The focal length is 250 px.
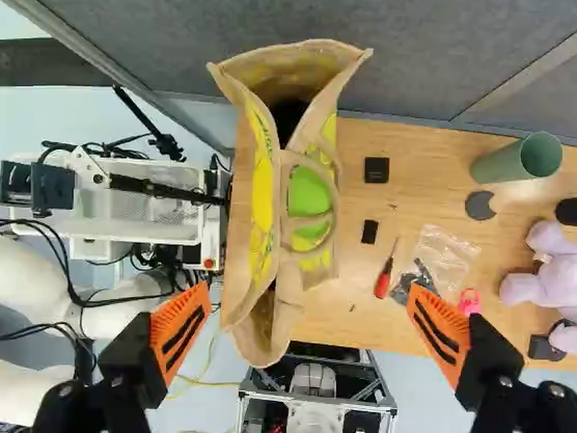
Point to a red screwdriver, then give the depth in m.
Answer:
(385, 278), 0.606 m

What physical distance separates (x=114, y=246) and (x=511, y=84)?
1.09 meters

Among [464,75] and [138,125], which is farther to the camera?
[138,125]

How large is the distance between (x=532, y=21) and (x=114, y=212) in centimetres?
101.3

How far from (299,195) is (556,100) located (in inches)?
22.28

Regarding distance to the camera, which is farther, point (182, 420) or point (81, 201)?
point (182, 420)

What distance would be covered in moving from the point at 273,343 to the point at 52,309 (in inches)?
18.36

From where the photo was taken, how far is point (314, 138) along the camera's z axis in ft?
1.24

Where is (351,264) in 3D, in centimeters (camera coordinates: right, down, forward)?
(16.4, 12.7, 63.5)

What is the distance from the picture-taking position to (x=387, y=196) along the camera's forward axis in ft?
2.06

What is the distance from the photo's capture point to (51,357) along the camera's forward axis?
1.47 meters

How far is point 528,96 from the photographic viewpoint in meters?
0.48

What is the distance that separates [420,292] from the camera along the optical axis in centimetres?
15.5

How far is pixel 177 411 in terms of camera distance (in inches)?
54.83

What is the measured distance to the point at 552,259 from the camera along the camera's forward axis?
1.708 ft

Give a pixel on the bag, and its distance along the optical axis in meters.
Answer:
[263, 199], 0.539 meters

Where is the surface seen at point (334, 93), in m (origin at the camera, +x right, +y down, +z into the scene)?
(0.063, -0.165, 0.346)

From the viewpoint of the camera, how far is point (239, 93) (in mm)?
398

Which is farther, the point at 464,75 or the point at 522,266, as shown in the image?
the point at 522,266
